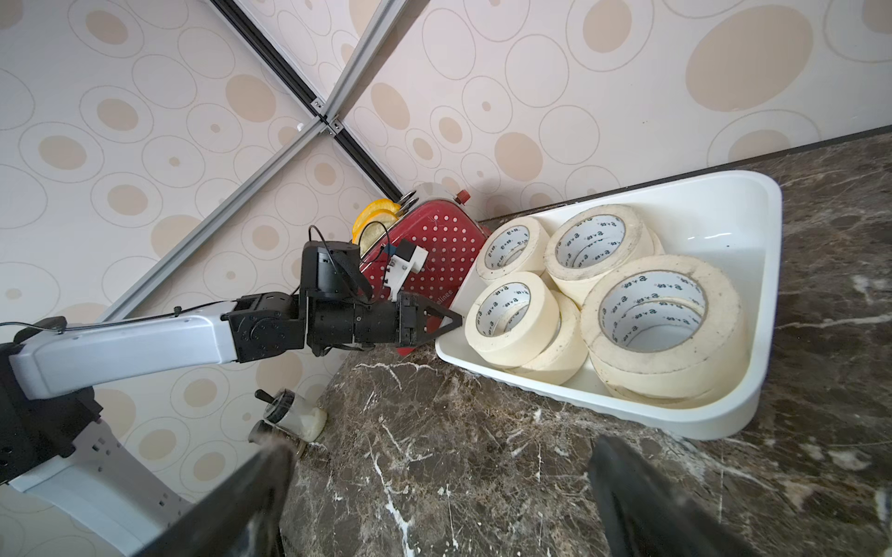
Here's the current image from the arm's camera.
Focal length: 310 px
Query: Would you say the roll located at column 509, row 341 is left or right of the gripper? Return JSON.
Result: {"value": "right"}
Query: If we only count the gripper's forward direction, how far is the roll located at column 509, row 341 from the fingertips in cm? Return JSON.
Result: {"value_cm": 21.5}
